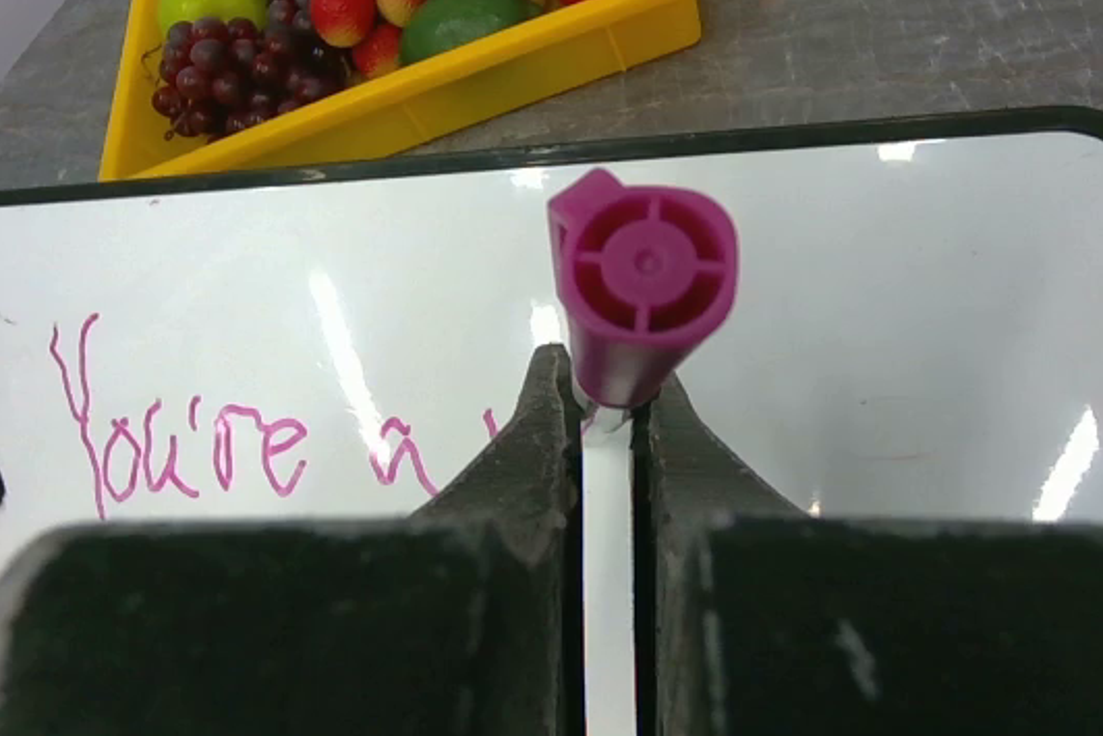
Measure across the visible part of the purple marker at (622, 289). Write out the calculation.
Real size ≈ 1.3 cm
Endpoints: (556, 289), (734, 289)
Size in pixels = 734 − 556 = 178 px
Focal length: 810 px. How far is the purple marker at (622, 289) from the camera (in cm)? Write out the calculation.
Depth = focal length × real size ÷ size in pixels = 810 × 1.3 ÷ 178 = 5.9 cm
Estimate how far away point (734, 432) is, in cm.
20.0
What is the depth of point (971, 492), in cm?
18.5
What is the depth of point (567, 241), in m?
0.06
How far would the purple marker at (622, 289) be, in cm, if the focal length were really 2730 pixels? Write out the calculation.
Depth = focal length × real size ÷ size in pixels = 2730 × 1.3 ÷ 178 = 19.9 cm
